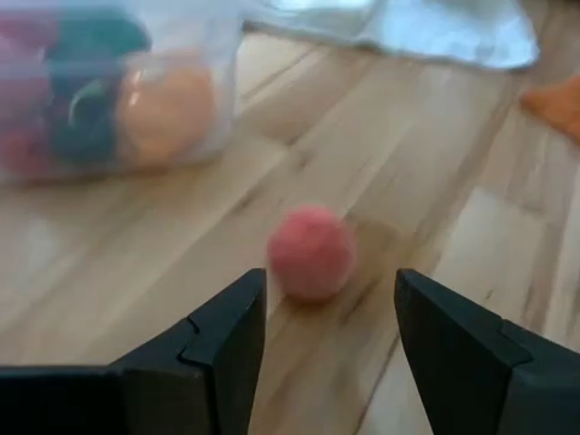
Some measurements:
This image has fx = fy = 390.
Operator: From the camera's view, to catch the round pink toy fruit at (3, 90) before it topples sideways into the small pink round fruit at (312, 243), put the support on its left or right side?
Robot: Right.
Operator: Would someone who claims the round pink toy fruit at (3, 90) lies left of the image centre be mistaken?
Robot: No.
